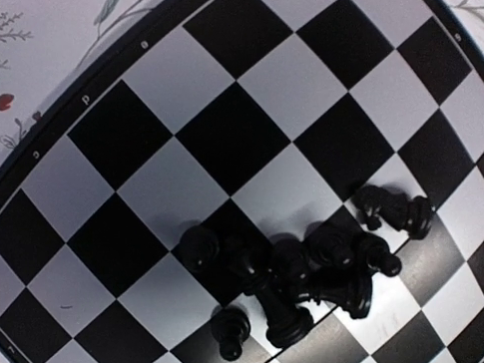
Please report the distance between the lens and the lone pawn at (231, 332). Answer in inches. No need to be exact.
5

